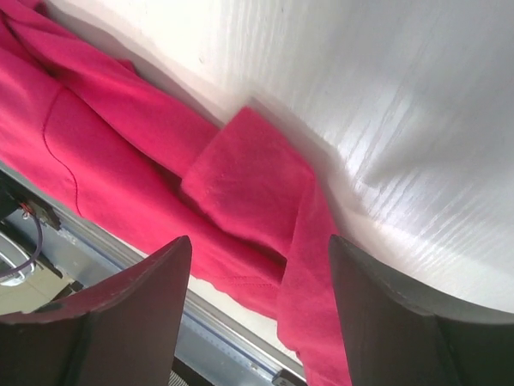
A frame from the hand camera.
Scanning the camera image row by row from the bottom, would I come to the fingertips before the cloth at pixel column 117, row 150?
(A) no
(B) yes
(B) yes
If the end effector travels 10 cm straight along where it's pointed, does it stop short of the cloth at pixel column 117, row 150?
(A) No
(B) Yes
(A) No
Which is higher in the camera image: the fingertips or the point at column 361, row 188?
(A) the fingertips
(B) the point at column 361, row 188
(B) the point at column 361, row 188
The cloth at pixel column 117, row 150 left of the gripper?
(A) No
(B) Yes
(B) Yes
